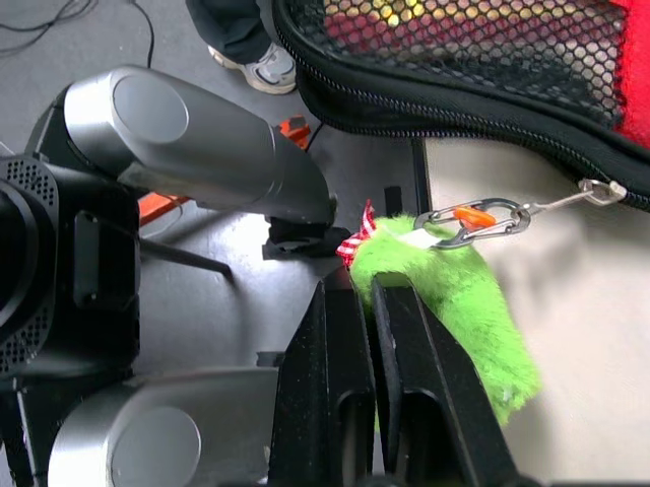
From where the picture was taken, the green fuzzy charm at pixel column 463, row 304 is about 3.9 inches away.
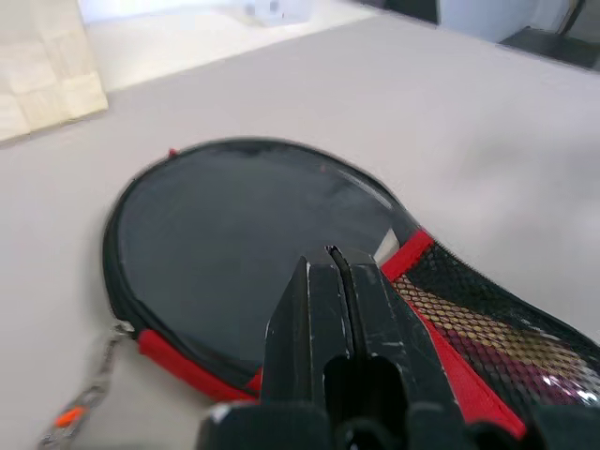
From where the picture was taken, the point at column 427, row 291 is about 7.0 inches away.
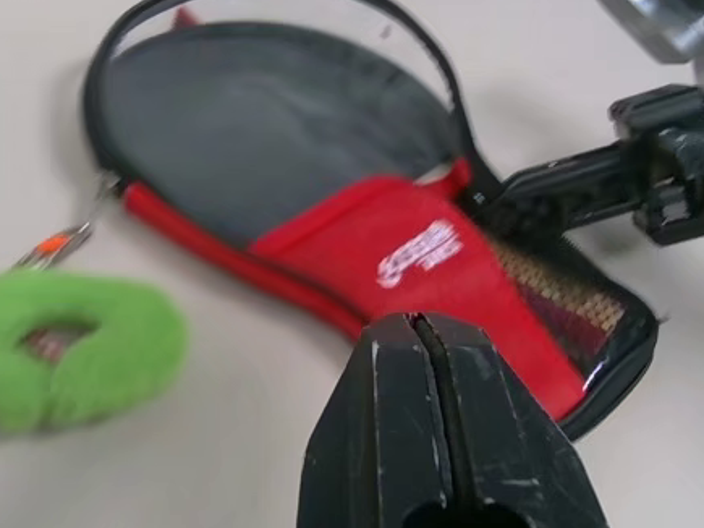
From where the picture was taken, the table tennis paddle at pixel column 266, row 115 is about 11.6 inches away.
